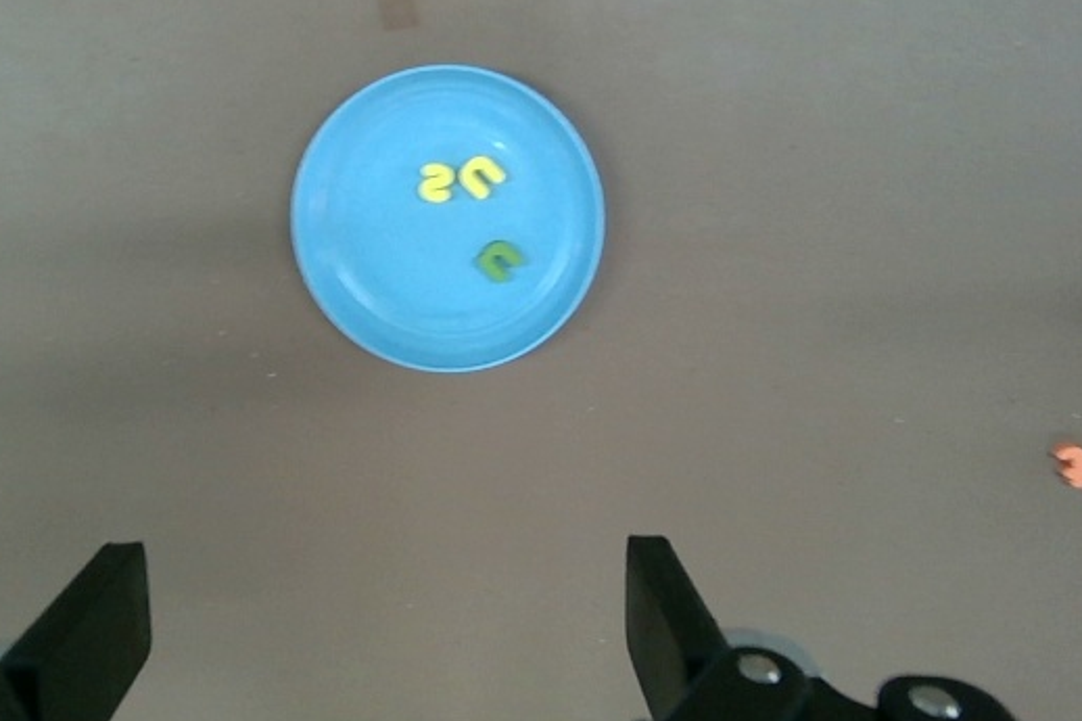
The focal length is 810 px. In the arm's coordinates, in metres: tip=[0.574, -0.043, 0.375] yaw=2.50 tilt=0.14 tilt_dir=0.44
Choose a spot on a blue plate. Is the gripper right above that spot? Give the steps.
Blue plate: at (448, 195)
Where the gripper would land: (464, 227)
Offset right in the picture ≈ -0.010 m
Offset up in the picture ≈ 0.022 m
Picture right, in the arm's axes = (cos(yaw), sin(yaw)) = (cos(2.50), sin(2.50)) = (-0.801, 0.598)
Picture up, in the arm's axes = (-sin(yaw), cos(yaw)) = (-0.598, -0.801)
Move = offset right * picture right + offset up * picture up = -0.010 * (-0.801, 0.598) + 0.022 * (-0.598, -0.801) = (-0.005, -0.024) m
Target = tip + move = (0.574, -0.043) + (-0.005, -0.024) = (0.569, -0.067) m
Distance to move = sqrt((-0.005)^2 + (-0.024)^2) = 0.025 m
Lined up (within 0.02 m)? 0.025 >= 0.02, so no
